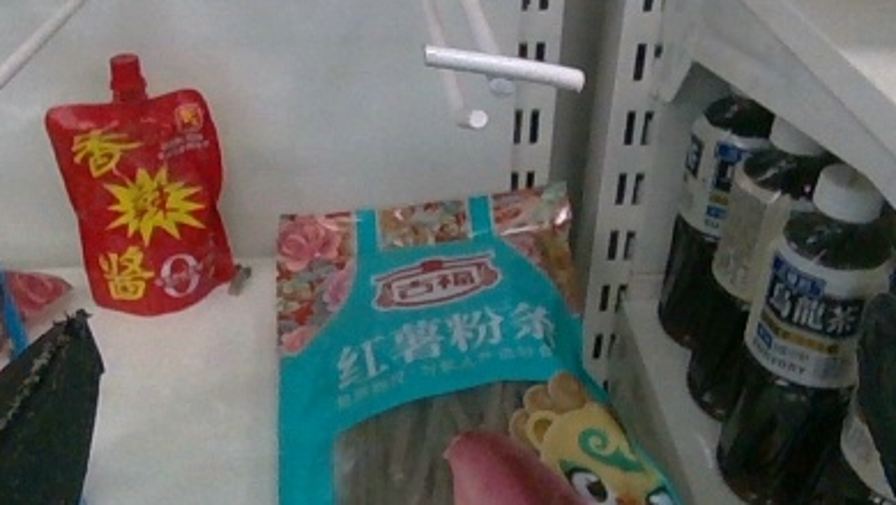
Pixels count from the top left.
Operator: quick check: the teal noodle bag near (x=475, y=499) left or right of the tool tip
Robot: Right.
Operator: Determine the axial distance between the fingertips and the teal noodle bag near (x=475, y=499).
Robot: 20.3 centimeters.
